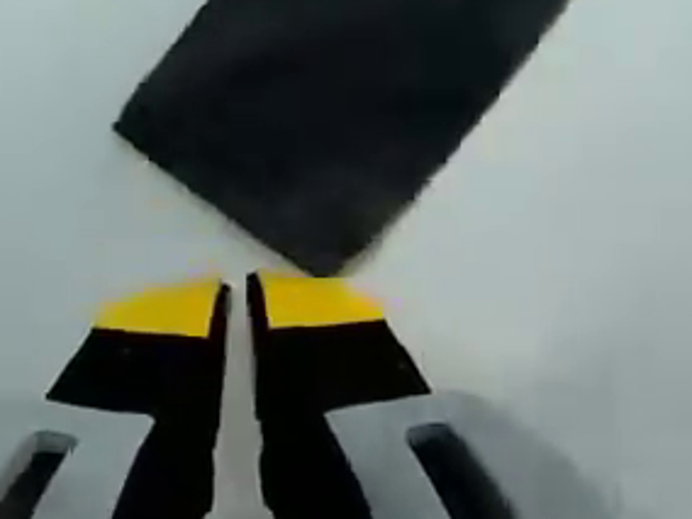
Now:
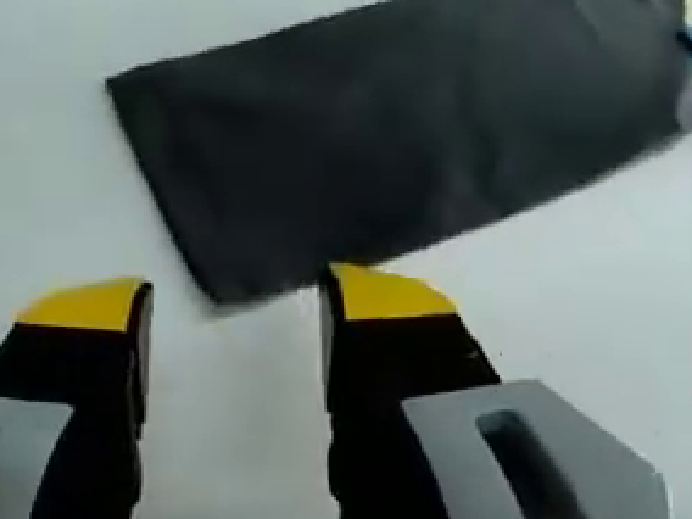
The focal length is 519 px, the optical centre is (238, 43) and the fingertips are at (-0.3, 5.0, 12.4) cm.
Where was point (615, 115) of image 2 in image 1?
out of view
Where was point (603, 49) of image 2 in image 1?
out of view
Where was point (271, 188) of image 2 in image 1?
[319, 124]
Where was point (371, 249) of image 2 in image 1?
[456, 124]
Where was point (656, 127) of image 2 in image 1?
out of view
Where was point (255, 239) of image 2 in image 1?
[330, 188]
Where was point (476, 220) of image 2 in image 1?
[551, 8]
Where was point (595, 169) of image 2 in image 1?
out of view
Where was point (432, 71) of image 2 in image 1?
out of view
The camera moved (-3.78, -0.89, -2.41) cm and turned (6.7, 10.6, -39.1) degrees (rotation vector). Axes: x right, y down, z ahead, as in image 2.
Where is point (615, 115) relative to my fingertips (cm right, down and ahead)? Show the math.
Match in image 1: out of view, so can't triangulate
Depth by eye ~ 20.4 cm
Right of the camera ~ 18.5 cm
Down from the camera ~ 3.6 cm
From the fingertips = (right, down, depth) - fingertips = (18.5, 3.6, 20.4) - (-0.3, 5.0, 12.4) = (18.8, -1.4, 8.0) cm
If I closed now, would that point be between the fingertips? no
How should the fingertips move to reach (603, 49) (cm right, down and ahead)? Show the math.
Match in image 1: out of view, so can't triangulate
Depth by eye ~ 23.0 cm
Right of the camera ~ 19.7 cm
Down from the camera ~ 0.4 cm
From the fingertips = (right, down, depth) - fingertips = (19.7, 0.4, 23.0) - (-0.3, 5.0, 12.4) = (20.0, -4.6, 10.6) cm
If I closed now, would that point be between the fingertips? no
